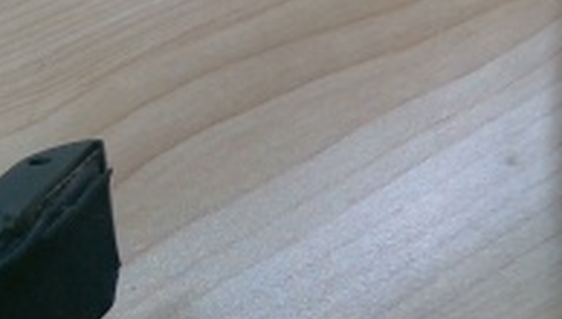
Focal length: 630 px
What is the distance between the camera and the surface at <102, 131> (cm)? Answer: About 15.1 centimetres.
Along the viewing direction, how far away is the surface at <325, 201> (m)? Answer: About 0.140 metres.
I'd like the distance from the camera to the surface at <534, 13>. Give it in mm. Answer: About 164 millimetres.
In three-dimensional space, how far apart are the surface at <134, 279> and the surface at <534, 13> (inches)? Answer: About 4.7 inches.
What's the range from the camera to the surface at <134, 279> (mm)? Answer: About 133 millimetres.
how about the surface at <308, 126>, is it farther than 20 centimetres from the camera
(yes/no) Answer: No.
